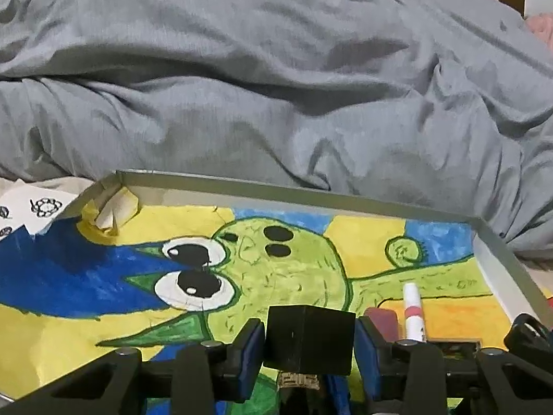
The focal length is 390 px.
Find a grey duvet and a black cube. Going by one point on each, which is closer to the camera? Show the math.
Grey duvet: at (233, 47), depth ≈ 34.5 cm
Black cube: at (306, 339), depth ≈ 13.9 cm
Comparison: 13.9 < 34.5
Closer to the camera: black cube
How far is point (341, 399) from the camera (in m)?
0.180
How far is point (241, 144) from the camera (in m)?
0.337
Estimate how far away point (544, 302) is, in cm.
24.3
